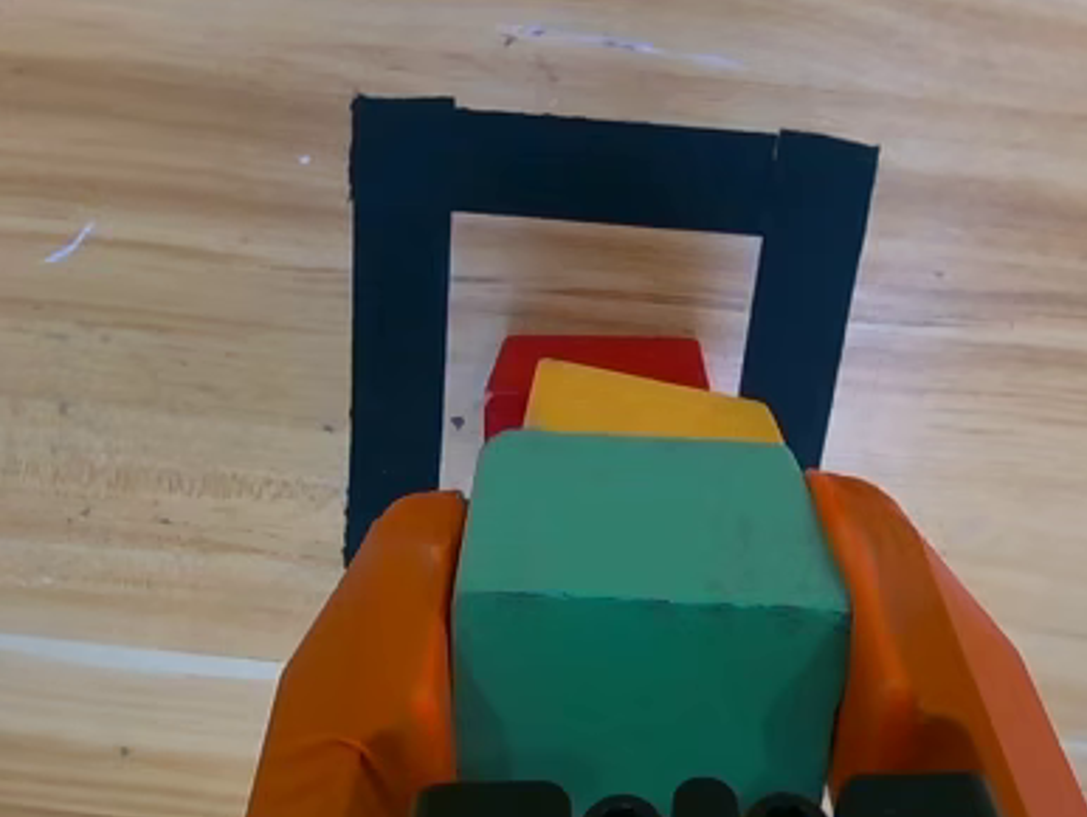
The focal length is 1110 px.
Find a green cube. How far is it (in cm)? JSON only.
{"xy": [649, 609], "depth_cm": 11.1}
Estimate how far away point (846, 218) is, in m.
0.219
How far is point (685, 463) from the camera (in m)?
0.132
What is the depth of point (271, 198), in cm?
22.3
